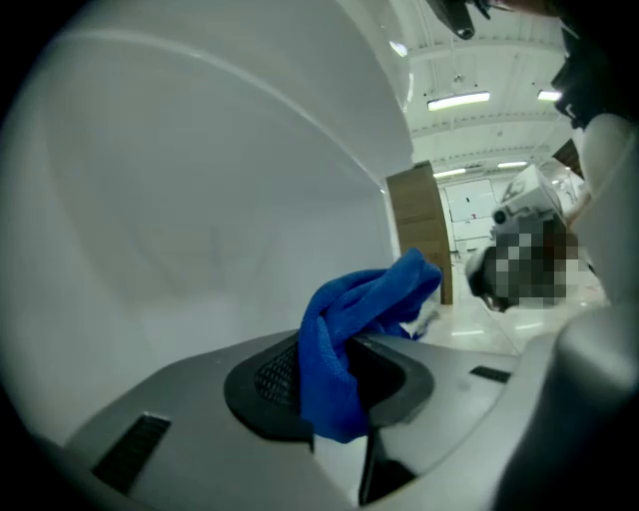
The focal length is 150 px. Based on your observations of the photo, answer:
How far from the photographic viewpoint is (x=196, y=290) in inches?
5.32

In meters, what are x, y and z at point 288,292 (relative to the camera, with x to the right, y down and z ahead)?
(-0.051, 0.059, 0.223)

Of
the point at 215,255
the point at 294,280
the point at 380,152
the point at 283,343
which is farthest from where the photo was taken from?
the point at 294,280

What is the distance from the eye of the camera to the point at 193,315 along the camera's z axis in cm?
12.8

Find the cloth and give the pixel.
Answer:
(330, 384)

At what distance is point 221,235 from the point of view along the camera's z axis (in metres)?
0.161

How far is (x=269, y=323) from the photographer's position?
7.83 inches

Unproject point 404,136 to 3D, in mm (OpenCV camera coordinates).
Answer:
(74, -105, 103)

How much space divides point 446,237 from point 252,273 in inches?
33.08

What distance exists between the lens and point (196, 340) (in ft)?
0.407

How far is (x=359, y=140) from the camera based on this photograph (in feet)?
0.321

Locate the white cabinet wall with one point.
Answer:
(200, 199)

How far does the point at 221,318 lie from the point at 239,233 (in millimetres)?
108

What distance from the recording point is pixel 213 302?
0.487ft

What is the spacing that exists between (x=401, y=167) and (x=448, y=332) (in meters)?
0.550

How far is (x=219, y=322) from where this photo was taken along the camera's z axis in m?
0.149

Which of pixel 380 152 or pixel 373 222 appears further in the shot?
pixel 373 222

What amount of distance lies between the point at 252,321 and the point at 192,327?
2.97 inches

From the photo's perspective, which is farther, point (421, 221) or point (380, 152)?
point (421, 221)
